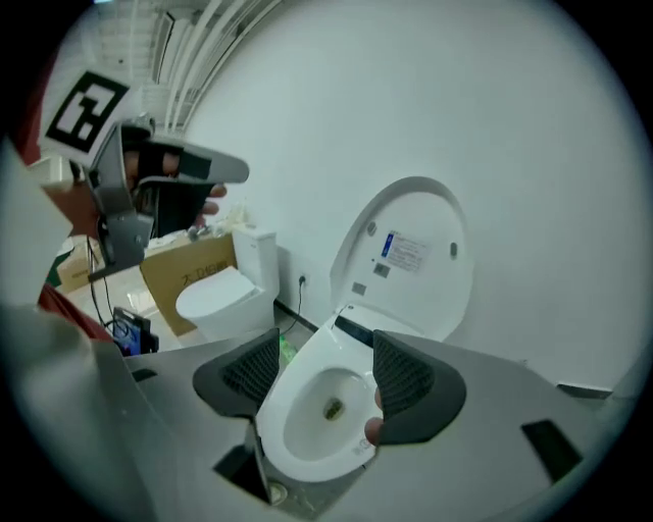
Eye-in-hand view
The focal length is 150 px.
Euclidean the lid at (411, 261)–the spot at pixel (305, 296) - 69cm.
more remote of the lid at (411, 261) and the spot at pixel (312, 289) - The spot at pixel (312, 289).
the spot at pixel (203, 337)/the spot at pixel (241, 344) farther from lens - The spot at pixel (203, 337).
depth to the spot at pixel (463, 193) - 34cm.
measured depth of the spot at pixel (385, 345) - 8cm.
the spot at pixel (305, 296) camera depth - 96cm.
